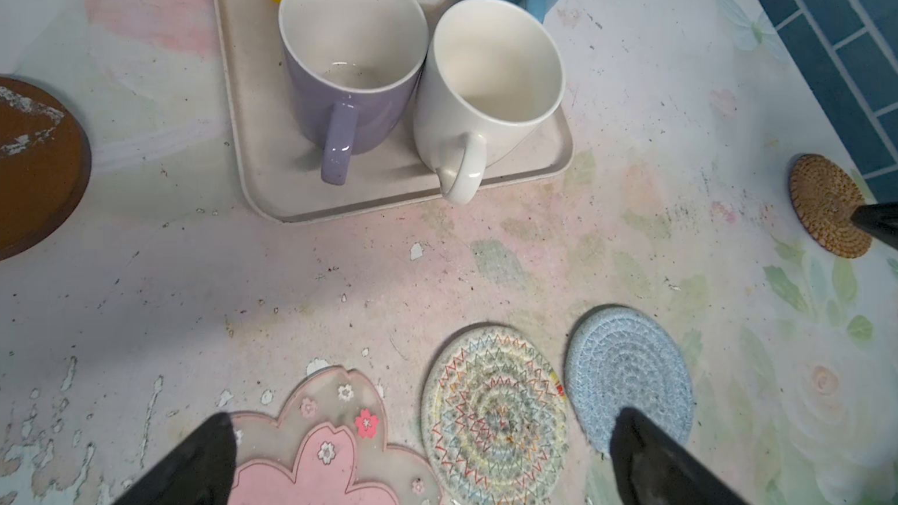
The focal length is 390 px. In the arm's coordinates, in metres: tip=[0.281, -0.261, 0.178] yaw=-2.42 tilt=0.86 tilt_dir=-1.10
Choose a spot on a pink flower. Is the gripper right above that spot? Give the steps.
Pink flower: pixel (364, 421)
Going straight down, the gripper lands at: (343, 384)
Offset right in the picture ≈ 0.014 m
Offset up in the picture ≈ -0.020 m
Picture right, in the arm's axes = (cos(yaw), sin(yaw)) = (cos(-2.42), sin(-2.42)) = (-0.751, -0.661)
Picture up, in the arm's axes = (-sin(yaw), cos(yaw)) = (0.661, -0.751)
Move = offset right * picture right + offset up * picture up = 0.014 * (-0.751, -0.661) + (-0.020) * (0.661, -0.751) = (-0.024, 0.006) m
Target = tip + move = (0.281, -0.261) + (-0.024, 0.006) = (0.257, -0.255) m
Length of the move = sqrt((-0.024)^2 + 0.006^2) = 0.025 m
Lined up (within 0.02 m)? 0.025 >= 0.02, so no
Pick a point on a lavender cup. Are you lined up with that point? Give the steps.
Lavender cup: pixel (353, 26)
Going straight down, the gripper lands at: (343, 384)
Offset right in the picture ≈ -0.012 m, after correcting for the viewing angle (in raw pixels, the point is right of the landing spot)
Offset up in the picture ≈ 0.216 m
Picture right, in the arm's axes = (cos(yaw), sin(yaw)) = (cos(-2.42), sin(-2.42)) = (-0.751, -0.661)
Picture up, in the arm's axes = (-sin(yaw), cos(yaw)) = (0.661, -0.751)
Move = offset right * picture right + offset up * picture up = -0.012 * (-0.751, -0.661) + 0.216 * (0.661, -0.751) = (0.152, -0.154) m
Target = tip + move = (0.281, -0.261) + (0.152, -0.154) = (0.433, -0.415) m
Length of the move = sqrt(0.152^2 + (-0.154)^2) = 0.216 m
Lined up (within 0.02 m)? 0.216 >= 0.02, so no
